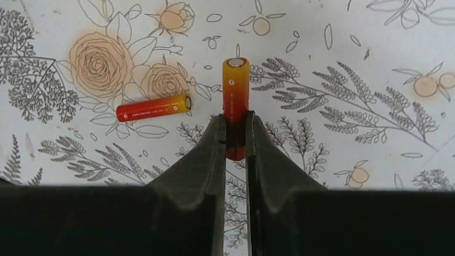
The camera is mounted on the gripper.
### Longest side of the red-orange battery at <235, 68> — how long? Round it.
4 cm

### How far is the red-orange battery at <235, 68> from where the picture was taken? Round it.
13 cm

